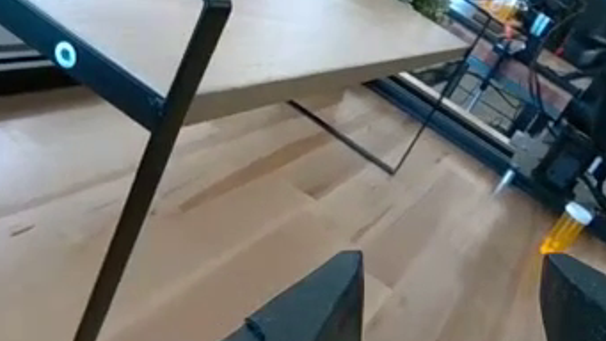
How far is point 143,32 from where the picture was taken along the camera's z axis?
0.664 ft

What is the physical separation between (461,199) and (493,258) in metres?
0.100

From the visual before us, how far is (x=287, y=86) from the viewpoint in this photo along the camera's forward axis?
0.230m

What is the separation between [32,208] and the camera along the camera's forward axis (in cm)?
34.1

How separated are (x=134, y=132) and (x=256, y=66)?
24.7 centimetres

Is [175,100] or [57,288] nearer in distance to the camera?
[175,100]

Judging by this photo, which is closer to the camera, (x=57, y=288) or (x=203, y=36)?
(x=203, y=36)

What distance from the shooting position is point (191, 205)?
1.319 ft

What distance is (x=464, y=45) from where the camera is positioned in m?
0.493

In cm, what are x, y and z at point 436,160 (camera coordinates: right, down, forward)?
(16.0, -1.2, 67.3)

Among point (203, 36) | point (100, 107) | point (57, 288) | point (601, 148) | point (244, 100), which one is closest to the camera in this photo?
point (203, 36)

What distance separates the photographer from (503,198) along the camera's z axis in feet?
2.183

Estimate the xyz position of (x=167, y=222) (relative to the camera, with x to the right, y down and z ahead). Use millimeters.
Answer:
(-81, 33, 376)

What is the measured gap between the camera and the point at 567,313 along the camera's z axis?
86 millimetres

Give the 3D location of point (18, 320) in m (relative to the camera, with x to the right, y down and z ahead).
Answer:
(-0.122, 0.066, 0.278)

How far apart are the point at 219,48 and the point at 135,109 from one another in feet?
0.185

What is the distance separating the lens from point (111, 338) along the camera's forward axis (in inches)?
11.28

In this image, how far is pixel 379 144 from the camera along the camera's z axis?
0.636m

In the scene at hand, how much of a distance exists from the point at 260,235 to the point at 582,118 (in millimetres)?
480

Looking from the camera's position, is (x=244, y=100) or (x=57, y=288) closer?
(x=244, y=100)

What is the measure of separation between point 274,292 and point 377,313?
0.240ft

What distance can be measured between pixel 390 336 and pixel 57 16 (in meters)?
0.269

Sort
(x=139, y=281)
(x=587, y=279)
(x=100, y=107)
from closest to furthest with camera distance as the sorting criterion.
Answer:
(x=587, y=279)
(x=139, y=281)
(x=100, y=107)
